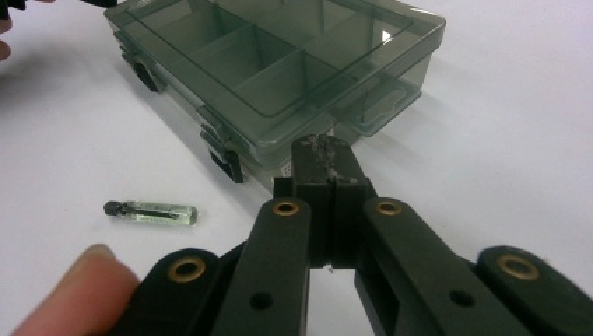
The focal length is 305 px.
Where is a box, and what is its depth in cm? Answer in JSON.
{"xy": [280, 63], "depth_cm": 16.9}
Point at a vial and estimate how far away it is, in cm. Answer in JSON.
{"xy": [154, 212], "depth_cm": 16.0}
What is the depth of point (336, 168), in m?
0.089
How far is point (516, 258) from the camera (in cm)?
6.1
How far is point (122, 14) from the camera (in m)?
0.220
